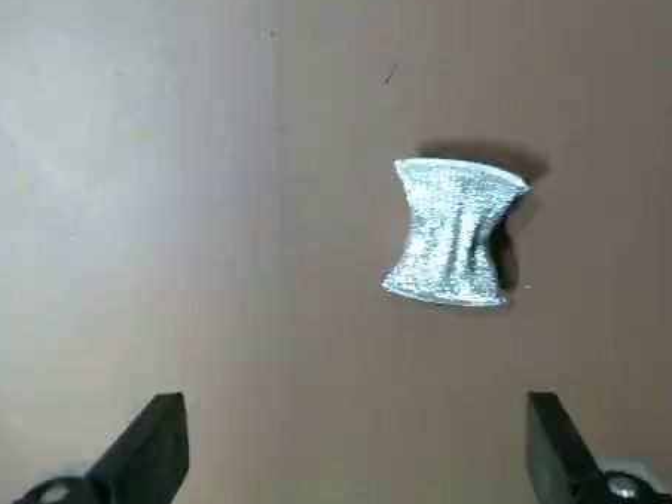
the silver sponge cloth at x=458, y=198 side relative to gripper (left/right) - right
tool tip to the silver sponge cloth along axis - 24.9 centimetres
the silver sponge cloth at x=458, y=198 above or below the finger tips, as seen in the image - above
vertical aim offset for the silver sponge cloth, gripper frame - up: 2.5 centimetres
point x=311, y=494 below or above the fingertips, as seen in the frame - below
